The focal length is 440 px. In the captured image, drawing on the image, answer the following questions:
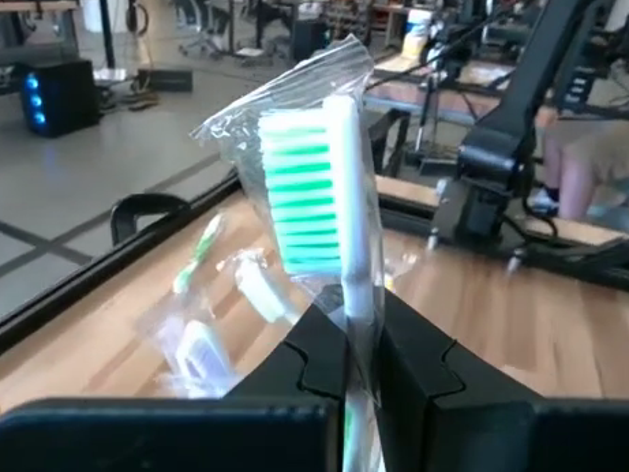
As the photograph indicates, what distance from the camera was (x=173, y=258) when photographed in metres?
0.53

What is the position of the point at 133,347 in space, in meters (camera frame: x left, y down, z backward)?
(0.166, 0.102, -0.402)

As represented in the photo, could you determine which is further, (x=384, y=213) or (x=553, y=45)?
(x=384, y=213)

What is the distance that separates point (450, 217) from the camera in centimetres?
63.0

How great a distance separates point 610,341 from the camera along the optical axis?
46.8cm

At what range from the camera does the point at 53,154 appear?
310.1 cm

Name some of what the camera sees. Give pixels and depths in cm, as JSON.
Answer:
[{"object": "toothbrush", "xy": [322, 179], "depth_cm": 8.6}]

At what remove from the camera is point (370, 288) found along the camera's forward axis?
85mm

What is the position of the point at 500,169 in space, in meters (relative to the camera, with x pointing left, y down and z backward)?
(-0.225, -0.080, -0.537)

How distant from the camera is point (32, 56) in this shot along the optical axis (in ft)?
11.11

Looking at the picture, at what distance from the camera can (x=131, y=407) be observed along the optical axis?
1.40 inches

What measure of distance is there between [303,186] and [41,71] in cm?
383.7

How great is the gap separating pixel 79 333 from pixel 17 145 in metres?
3.49

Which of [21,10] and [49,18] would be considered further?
[49,18]

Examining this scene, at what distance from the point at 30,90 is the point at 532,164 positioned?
3717 mm

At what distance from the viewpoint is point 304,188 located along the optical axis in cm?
8.8

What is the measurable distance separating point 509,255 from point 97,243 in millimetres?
2082

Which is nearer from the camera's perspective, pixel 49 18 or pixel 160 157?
pixel 160 157
